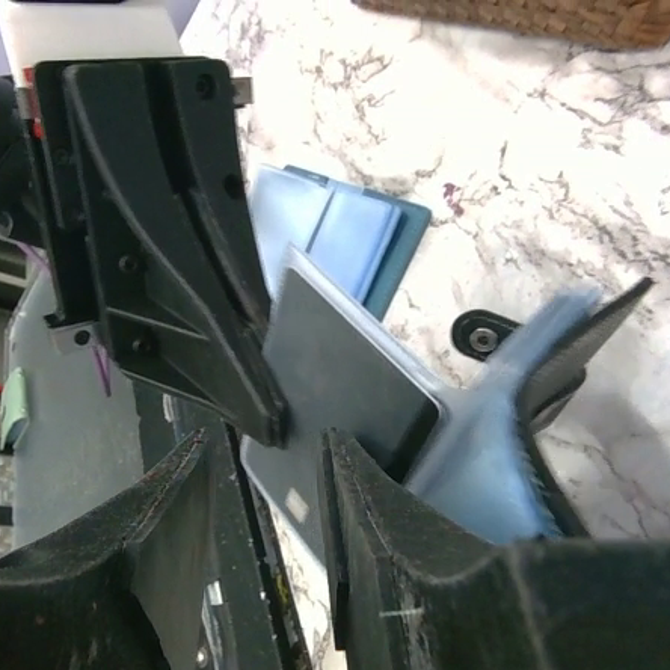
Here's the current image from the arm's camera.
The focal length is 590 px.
Query: Compute the distance between the fingertips and the basket @ (628,26).
Result: 23.0 cm
